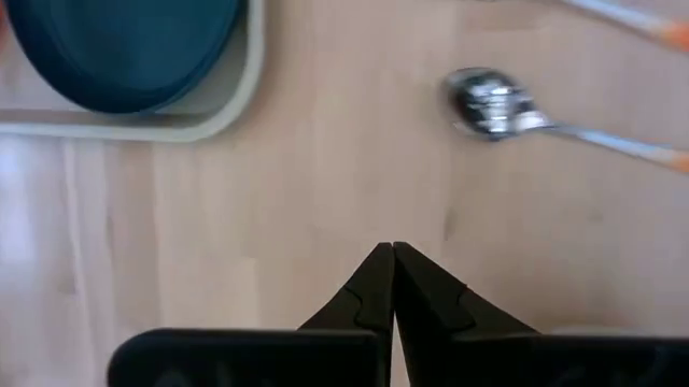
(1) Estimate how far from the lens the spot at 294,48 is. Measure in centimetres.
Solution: 24.1 centimetres
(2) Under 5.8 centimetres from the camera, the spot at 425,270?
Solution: no
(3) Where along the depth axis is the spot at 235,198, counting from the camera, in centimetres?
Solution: 26.0 centimetres
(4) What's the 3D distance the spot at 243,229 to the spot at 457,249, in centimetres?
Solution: 15.3 centimetres
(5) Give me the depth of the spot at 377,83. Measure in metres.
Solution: 0.231 metres
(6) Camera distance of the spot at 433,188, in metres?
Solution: 0.228 metres
